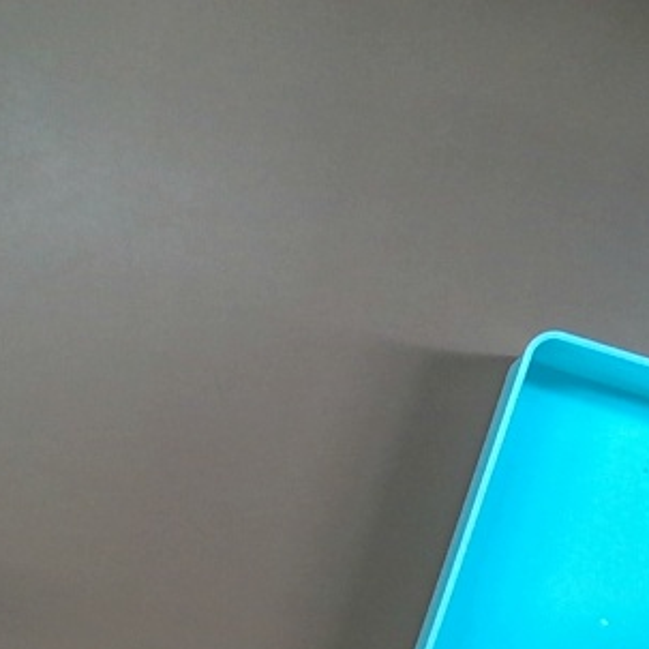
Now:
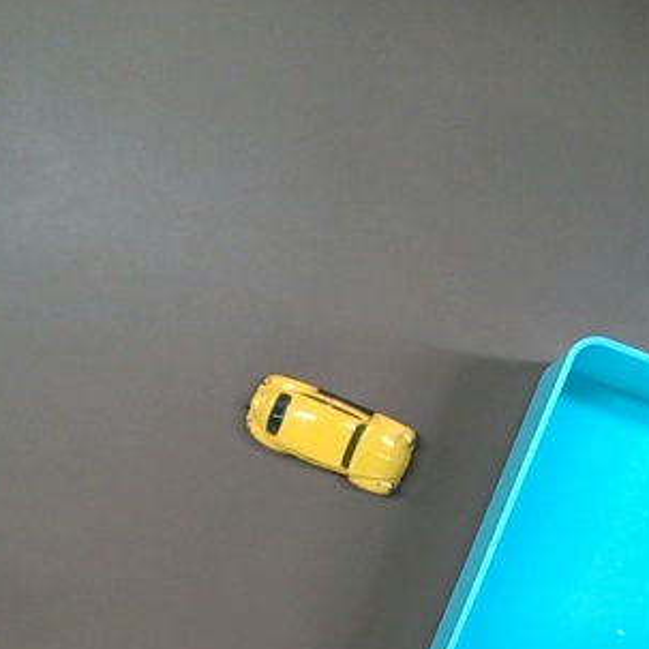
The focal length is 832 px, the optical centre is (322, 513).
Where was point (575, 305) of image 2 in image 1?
[572, 301]
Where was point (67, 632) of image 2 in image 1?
[65, 633]
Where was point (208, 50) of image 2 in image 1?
[202, 47]
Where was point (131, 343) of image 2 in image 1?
[127, 343]
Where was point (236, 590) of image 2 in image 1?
[234, 589]
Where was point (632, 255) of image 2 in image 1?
[630, 251]
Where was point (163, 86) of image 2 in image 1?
[157, 84]
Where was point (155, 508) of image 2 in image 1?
[152, 508]
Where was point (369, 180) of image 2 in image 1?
[364, 177]
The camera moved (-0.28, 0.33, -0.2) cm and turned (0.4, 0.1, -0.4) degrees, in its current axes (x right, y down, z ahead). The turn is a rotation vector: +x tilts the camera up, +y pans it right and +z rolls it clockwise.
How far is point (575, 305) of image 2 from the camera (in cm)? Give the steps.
In image 1: (572, 301)
Lens distortion: small
Corrected for the turn = (572, 301) rotated by (-0.4, -0.1, 0.4) degrees = (571, 309)
Shift in x = 571 − 575 = -4 px, too small to triangulate
Depth by eye ≈ 51.6 cm
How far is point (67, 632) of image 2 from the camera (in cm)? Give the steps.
In image 1: (65, 633)
Lens distortion: small
Corrected for the turn = (65, 633) rotated by (-0.4, -0.1, 0.4) degrees = (62, 637)
Shift in x = 62 − 67 = -5 px, too small to triangulate
Depth by eye ≈ 57.0 cm
